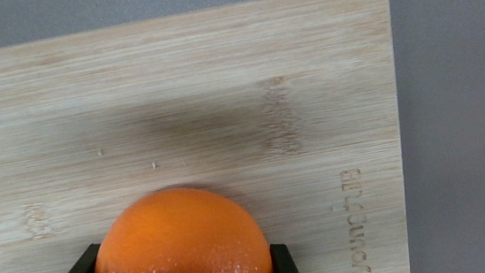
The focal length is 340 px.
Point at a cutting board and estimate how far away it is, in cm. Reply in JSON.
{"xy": [261, 102], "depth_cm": 15.6}
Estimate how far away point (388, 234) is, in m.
0.17
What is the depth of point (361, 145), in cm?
16.1
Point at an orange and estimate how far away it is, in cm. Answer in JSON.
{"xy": [184, 265], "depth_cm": 12.2}
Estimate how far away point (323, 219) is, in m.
0.17
